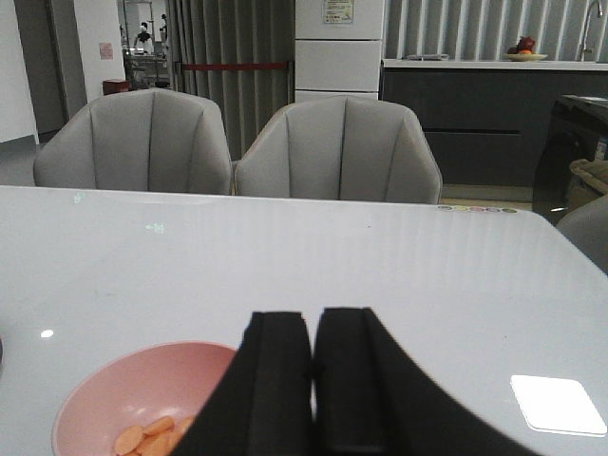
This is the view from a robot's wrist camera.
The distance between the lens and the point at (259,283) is 571mm.
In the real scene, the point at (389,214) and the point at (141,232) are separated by 412mm, point to point.
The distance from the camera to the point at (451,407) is 75mm.
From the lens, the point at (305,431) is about 75mm away.
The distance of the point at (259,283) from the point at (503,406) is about 298mm.
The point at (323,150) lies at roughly 1152mm from the camera.
